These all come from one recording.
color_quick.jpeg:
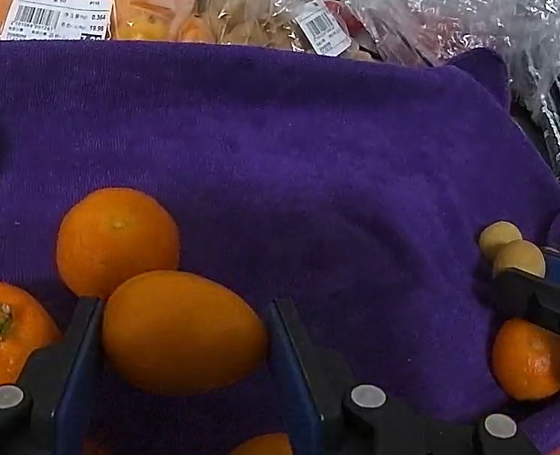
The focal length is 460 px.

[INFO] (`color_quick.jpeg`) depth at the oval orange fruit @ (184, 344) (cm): 10.1
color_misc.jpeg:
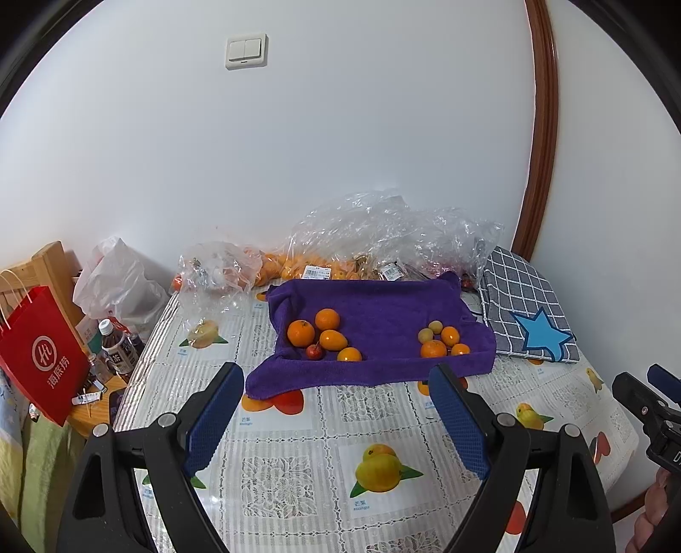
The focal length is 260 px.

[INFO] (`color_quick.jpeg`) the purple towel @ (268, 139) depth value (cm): 22.8
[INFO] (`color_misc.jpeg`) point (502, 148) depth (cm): 53.8
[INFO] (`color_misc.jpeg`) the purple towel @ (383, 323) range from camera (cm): 46.1
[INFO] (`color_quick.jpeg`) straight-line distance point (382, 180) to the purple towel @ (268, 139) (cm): 6.5
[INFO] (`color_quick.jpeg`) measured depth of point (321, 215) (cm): 20.8
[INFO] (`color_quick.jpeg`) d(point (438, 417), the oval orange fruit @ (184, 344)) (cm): 11.7
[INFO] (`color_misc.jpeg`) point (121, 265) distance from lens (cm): 42.3
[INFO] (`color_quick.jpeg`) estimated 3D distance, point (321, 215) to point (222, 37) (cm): 11.8
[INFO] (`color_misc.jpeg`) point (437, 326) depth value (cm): 43.3
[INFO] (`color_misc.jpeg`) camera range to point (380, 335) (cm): 43.5
